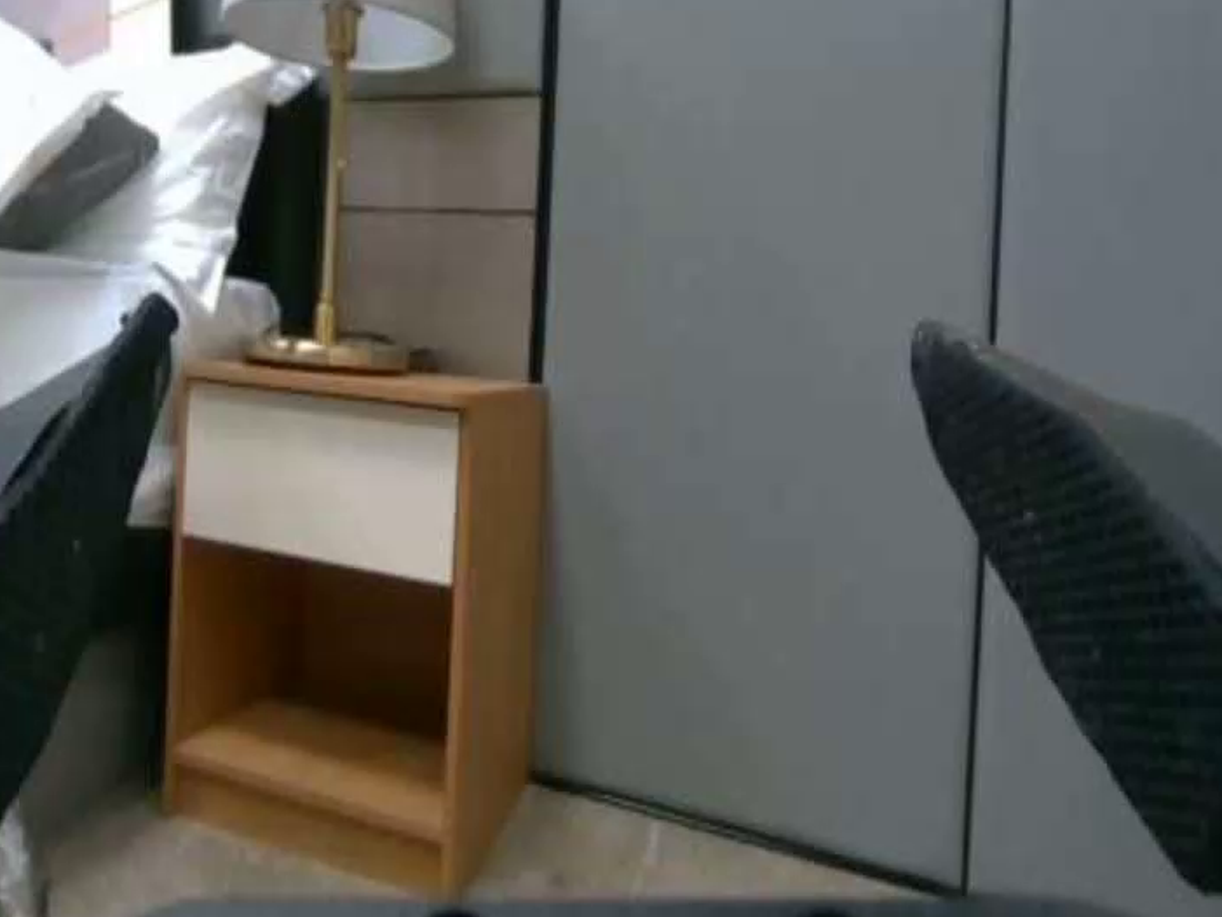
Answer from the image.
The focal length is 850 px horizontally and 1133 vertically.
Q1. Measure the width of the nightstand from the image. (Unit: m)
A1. ~0.470 m

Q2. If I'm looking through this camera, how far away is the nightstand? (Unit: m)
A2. ~0.954 m

